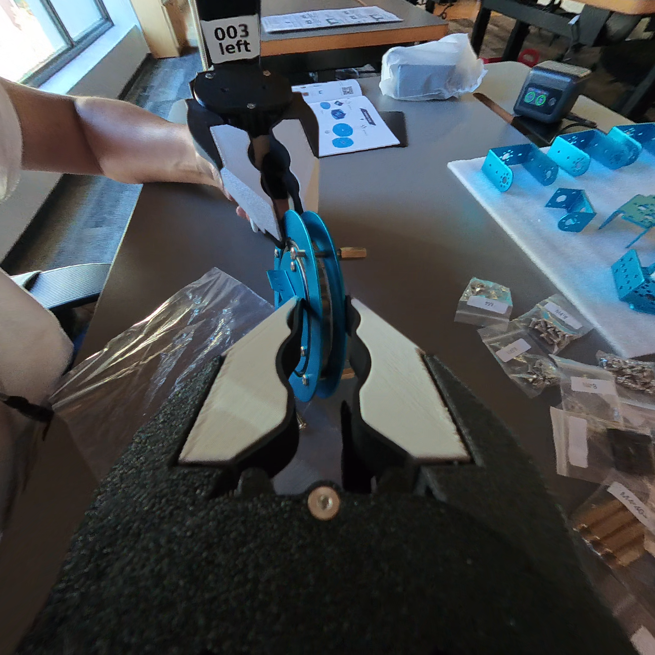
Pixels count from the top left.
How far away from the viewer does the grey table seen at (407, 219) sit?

12.9 inches.

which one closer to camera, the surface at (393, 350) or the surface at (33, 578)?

The surface at (393, 350).

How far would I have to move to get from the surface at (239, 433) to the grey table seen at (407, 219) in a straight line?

12.7 inches.

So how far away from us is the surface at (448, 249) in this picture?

11.6 inches.

